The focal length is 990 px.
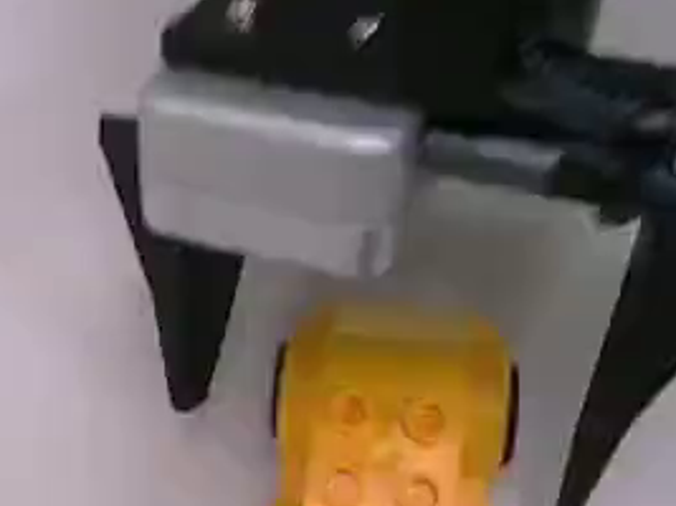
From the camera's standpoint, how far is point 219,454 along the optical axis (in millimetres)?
266

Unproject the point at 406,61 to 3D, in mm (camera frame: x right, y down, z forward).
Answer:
(10, -28, 153)

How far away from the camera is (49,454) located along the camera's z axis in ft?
0.874

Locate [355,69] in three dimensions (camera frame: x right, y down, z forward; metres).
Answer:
(0.002, -0.028, 0.154)

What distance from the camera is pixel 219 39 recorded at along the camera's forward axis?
0.517 feet

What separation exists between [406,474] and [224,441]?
7.0 centimetres

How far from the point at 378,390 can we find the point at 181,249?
55 mm

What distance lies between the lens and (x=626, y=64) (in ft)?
0.621

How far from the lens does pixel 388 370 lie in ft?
0.740

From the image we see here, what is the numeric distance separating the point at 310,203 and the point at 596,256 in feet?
0.488

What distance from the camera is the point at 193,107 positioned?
15.7 cm

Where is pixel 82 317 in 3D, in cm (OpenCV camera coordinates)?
(-7.5, 1.9, 28.3)

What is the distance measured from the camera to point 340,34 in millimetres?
153

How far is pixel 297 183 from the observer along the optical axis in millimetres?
157

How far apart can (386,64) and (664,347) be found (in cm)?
8.9

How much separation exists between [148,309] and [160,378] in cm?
2.1

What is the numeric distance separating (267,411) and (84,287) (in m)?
0.067

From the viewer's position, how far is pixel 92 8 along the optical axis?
1.078 feet
